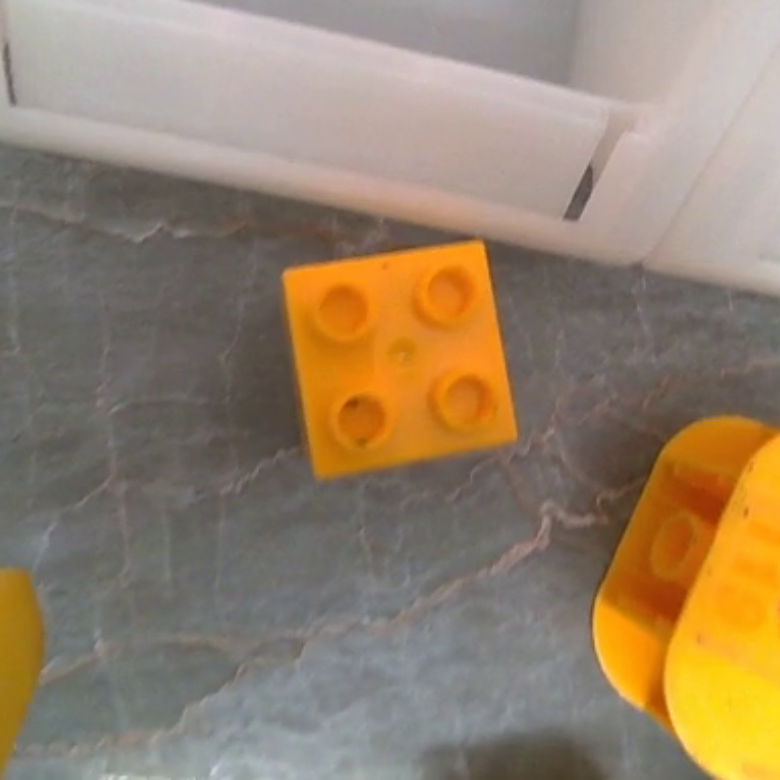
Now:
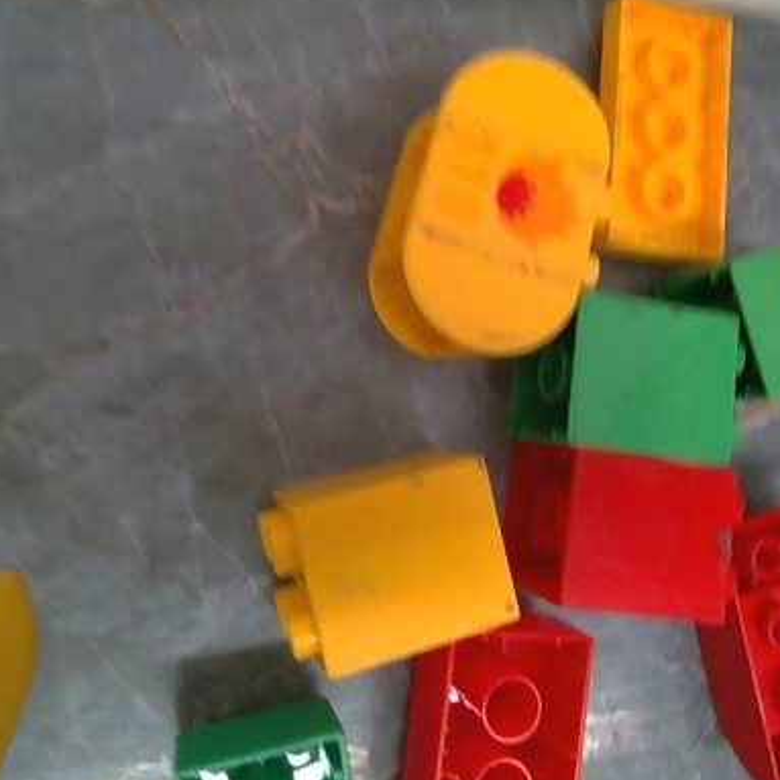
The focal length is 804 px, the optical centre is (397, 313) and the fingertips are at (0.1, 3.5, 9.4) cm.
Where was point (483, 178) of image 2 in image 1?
[773, 578]
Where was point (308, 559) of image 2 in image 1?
out of view
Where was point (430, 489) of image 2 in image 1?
out of view
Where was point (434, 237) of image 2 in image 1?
[705, 646]
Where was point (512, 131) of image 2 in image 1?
out of view
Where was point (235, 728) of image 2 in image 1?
out of view
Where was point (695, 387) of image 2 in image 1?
out of view
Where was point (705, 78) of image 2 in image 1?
out of view
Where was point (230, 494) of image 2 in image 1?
out of view
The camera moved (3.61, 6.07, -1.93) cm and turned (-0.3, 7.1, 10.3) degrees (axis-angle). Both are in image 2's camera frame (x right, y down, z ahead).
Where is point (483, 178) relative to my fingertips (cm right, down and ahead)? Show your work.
Same point in image 1: (773, 578)
Lens distortion: small
Corrected for the turn = (773, 578) rotated by (0.3, -7.1, -10.3) degrees = (696, 501)
Disparity in y = 501 - 178 = 323 px
Pixels from centre = 501 - 313 = 188 px
Depth = (focal length * move down - pixels from centre * move ahead) / disparity = (804 * 6.07 - 188 * (-1.93)) / 323 = (4880.28 - (-362.84)) / 323 = 5243.12 / 323 = 16.2 cm
Right of the camera = (x - centre x) * depth / focal length = (483 - 397) * 16.2 / 804 = 1.7 cm
Down from the camera = (y - centre y) * depth / focal length = (178 - 313) * 16.2 / 804 = -2.7 cm
From the fingertips = (right, down, depth) - fingertips = (1.7, -2.7, 16.2) - (0.1, 3.5, 9.4) = (1.6, -6.2, 6.8) cm
Between the fingers? no
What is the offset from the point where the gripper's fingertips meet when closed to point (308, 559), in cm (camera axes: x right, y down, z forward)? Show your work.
Same point in image 1: out of view, so can't triangulate
Estimated depth ≈ 14.5 cm
Right of the camera = (x - centre x) * depth / focal length = (308 - 397) * 14.5 / 804 = -1.6 cm
Down from the camera = (y - centre y) * depth / focal length = (559 - 313) * 14.5 / 804 = 4.4 cm
From the fingertips = (right, down, depth) - fingertips = (-1.6, 4.4, 14.5) - (0.1, 3.5, 9.4) = (-1.7, 0.9, 5.1) cm
Between the fingers? no
